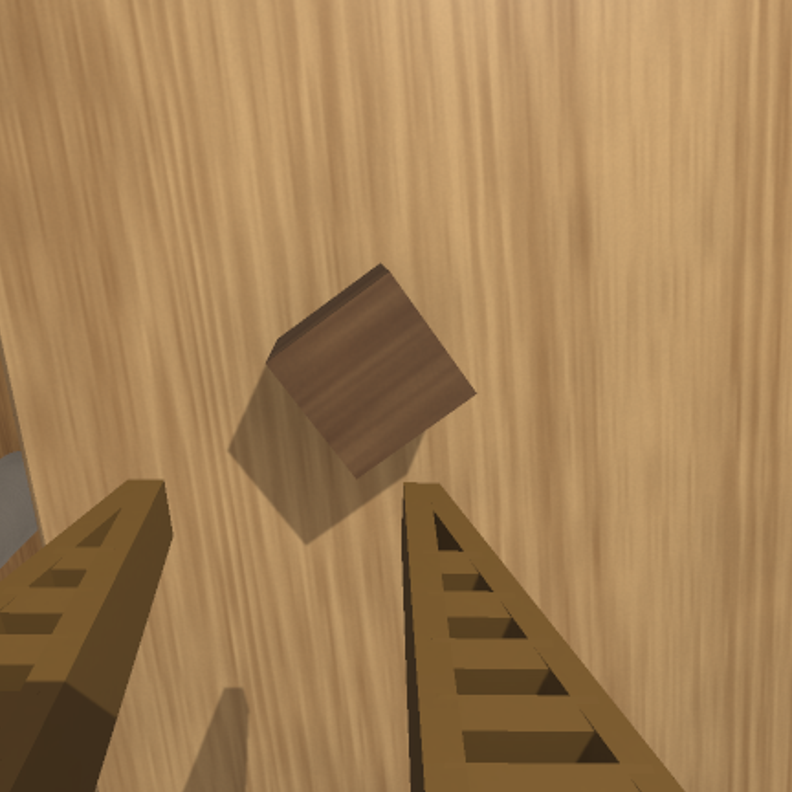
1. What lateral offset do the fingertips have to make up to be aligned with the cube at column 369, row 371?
Approximately 1.0 cm to the right.
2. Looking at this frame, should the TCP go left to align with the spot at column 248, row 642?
Yes
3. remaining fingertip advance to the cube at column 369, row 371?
About 5.5 cm.
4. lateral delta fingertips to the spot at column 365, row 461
Close to 0.9 cm to the right.
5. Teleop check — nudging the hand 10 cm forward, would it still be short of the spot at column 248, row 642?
No
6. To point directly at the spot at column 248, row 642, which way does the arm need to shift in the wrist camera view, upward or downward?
Down, toward the spot at column 248, row 642.
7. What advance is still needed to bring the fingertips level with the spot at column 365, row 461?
Around 5.0 cm to go.
